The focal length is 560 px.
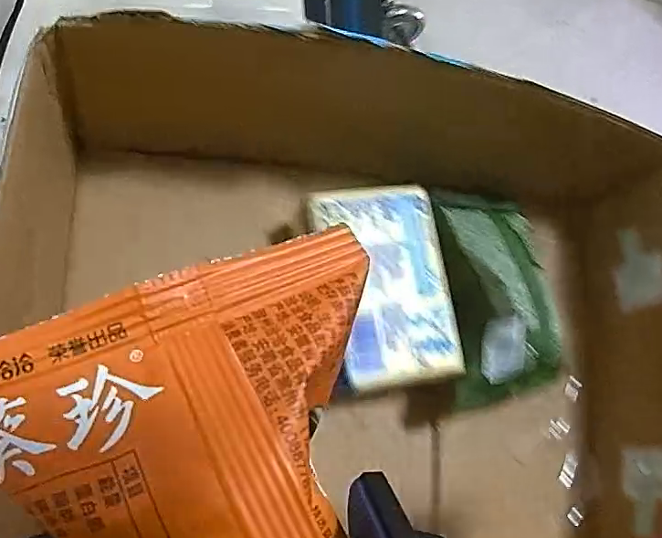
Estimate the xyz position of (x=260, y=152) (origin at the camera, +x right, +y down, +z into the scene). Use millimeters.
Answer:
(-35, -61, 286)

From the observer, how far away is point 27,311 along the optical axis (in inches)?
7.43

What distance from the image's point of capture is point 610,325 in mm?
324

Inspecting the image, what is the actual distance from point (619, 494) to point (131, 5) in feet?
2.543

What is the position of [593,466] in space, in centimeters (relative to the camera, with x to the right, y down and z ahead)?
(17.3, 11.8, 31.5)

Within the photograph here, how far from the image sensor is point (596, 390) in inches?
12.89

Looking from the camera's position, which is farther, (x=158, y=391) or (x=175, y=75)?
(x=175, y=75)

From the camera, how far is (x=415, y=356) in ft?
0.838

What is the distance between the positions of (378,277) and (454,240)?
5.9cm

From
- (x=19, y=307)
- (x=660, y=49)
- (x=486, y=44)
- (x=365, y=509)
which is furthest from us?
(x=660, y=49)

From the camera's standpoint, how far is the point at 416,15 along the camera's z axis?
1.261 meters

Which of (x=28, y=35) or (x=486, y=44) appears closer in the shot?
(x=28, y=35)

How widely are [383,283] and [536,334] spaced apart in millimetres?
85

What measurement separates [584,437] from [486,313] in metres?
0.128

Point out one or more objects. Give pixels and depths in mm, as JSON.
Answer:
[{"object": "dark green pack", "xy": [499, 302], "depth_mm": 275}, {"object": "orange packet", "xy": [173, 493], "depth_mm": 69}, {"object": "box", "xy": [408, 99], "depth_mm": 248}, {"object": "pale blue-and-white pack", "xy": [394, 285], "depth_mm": 259}]

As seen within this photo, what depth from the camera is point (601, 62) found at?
1643 mm

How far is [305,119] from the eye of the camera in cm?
26.0

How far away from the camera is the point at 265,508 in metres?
0.075
